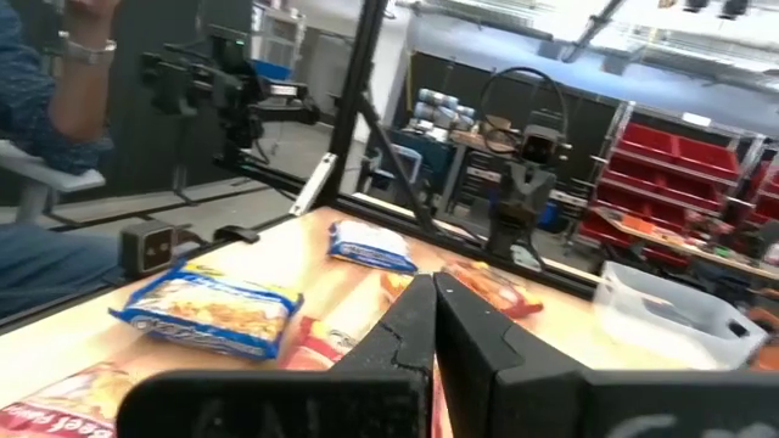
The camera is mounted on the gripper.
Operator: After trading the spots of the yellow-blue packet near (203, 310) and the red-edged packet near (320, 346), which way would the red-edged packet near (320, 346) have moved in the picture, right or left?
Robot: Left.
Operator: Imagine looking back at the camera from the far side of the scene. Would the yellow-blue packet near (203, 310) be on your left or right compared to the red-edged packet near (320, 346)?
Robot: Right.
